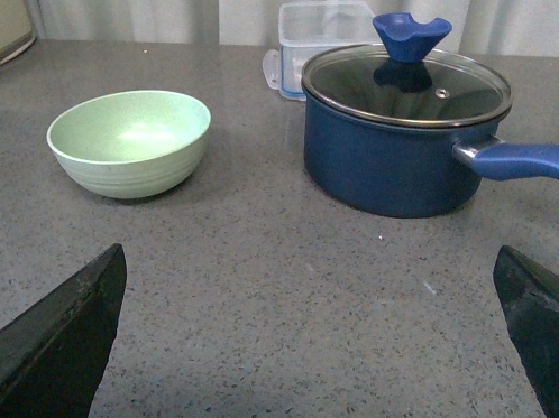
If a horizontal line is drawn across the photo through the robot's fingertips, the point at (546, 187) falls above it.
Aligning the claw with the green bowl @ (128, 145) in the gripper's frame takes 13.9 cm left and 13.4 cm down.
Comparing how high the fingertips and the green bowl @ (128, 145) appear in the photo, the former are lower.
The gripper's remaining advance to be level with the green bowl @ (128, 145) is 29.7 cm.
